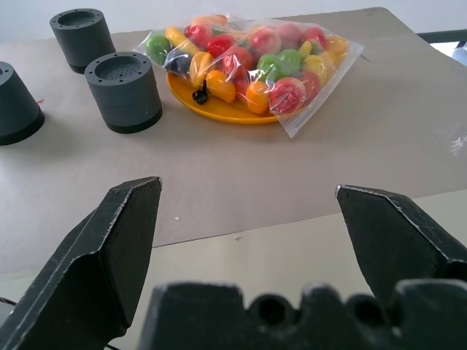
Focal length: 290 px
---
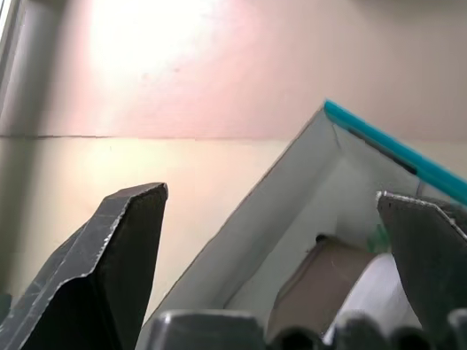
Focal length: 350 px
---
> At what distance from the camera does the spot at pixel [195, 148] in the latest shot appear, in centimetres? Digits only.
33.6
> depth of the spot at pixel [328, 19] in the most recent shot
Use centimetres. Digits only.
32.6
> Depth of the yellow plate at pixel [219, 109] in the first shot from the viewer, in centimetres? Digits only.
33.0
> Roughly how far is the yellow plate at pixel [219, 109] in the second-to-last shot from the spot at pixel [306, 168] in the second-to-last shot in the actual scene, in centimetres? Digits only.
12.3
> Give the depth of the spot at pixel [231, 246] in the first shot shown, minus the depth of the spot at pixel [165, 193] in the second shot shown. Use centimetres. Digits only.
11.4
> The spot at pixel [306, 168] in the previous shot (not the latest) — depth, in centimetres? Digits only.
27.1
